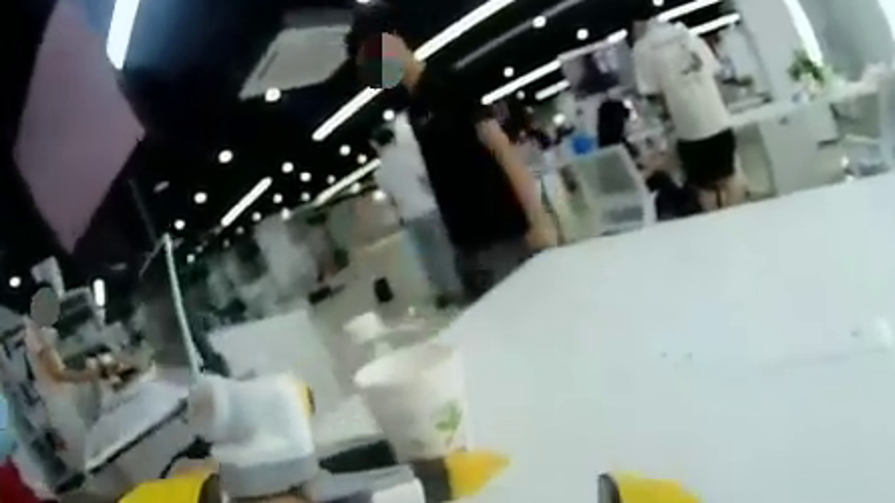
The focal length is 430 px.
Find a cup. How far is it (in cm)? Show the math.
Position in the image: (411, 387)
Edge pixels: (375, 418), (463, 388)
Size in the image = sqrt((463 - 375)^2 + (418 - 388)^2) = 93 px
Real size: about 5.9 cm
Distance from the camera = focal length * real size / size in the image = 430 * 5.9 / 93 = 27.3 cm
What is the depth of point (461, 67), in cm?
476.3
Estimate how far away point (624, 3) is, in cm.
392.0
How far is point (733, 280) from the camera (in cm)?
45.8
